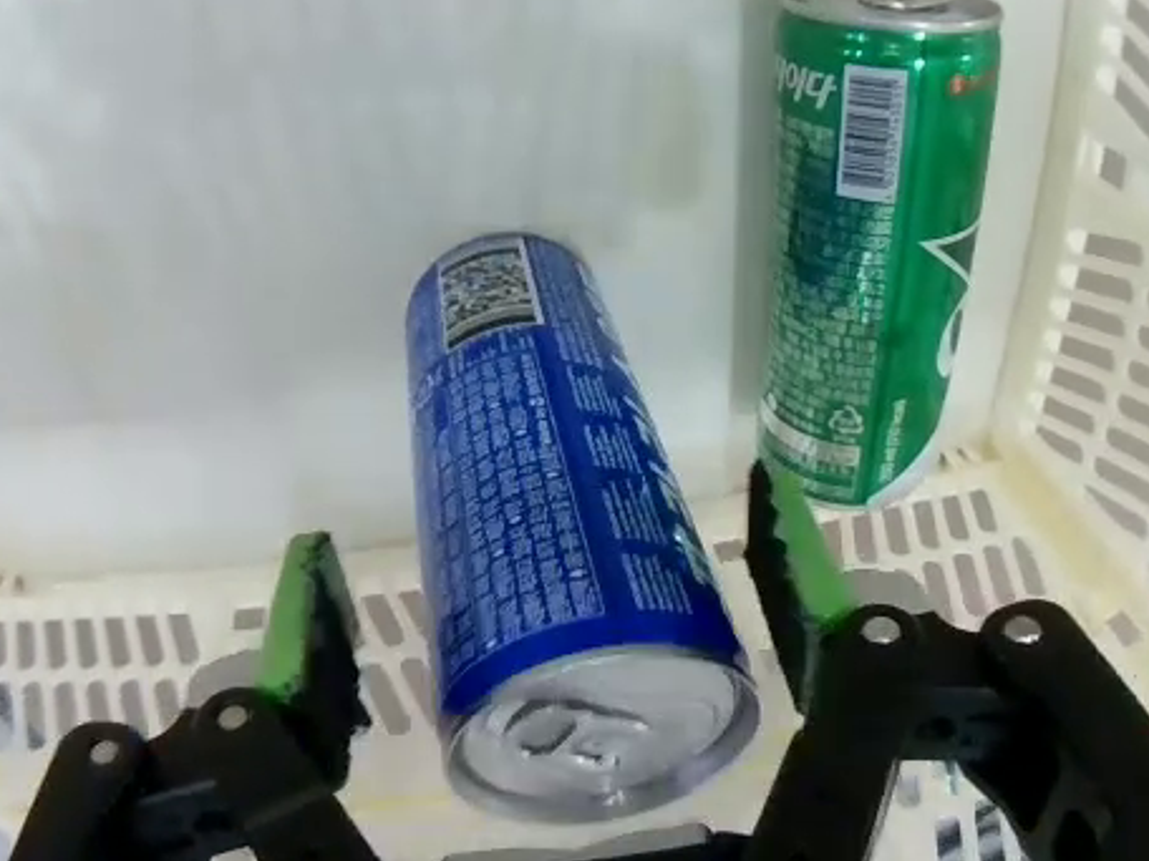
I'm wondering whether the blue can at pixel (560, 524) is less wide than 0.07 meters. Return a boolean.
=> true
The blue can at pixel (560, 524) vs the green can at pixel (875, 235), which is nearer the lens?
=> the blue can
